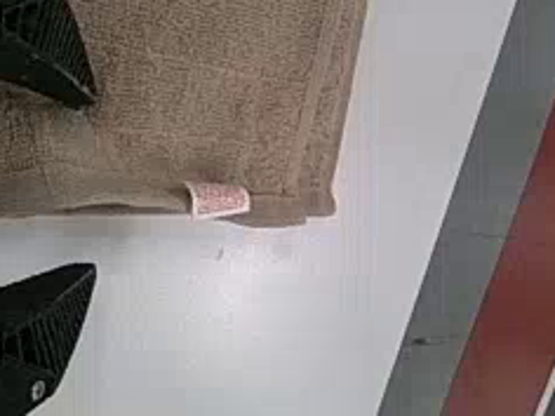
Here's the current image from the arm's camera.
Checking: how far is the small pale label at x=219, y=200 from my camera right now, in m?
0.207

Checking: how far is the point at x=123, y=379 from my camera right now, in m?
0.244

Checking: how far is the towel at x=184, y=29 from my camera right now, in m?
0.196

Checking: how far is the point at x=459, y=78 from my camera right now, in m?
0.300

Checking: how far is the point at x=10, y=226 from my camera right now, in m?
0.195

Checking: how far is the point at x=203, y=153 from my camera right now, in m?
0.217

